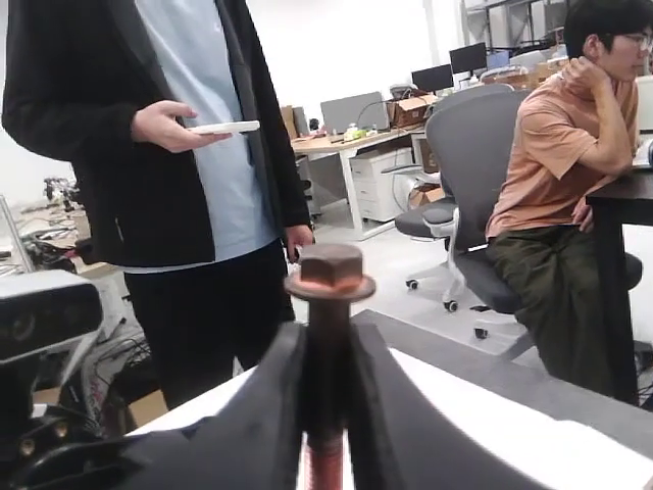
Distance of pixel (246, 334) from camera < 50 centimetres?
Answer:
no
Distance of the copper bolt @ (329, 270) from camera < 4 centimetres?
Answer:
no
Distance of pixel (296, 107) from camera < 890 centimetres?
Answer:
yes
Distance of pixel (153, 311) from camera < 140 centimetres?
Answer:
yes
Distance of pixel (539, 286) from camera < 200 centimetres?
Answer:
yes
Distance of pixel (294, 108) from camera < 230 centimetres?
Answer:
no
